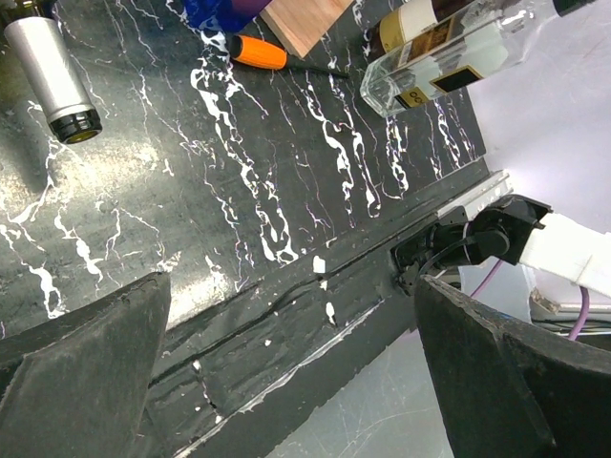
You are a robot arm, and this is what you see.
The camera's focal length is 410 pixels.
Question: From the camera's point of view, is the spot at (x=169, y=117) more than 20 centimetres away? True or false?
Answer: true

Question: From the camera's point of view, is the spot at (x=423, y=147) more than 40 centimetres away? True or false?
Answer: true

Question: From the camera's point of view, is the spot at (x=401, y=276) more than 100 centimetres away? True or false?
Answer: false

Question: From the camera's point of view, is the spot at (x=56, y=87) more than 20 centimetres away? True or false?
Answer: true

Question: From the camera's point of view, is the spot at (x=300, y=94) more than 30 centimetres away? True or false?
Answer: true

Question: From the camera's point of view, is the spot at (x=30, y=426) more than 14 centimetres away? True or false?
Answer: false

